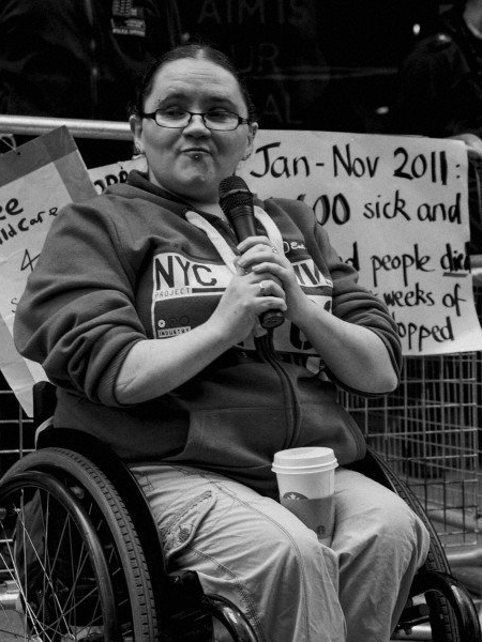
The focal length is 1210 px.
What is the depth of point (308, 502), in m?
2.283
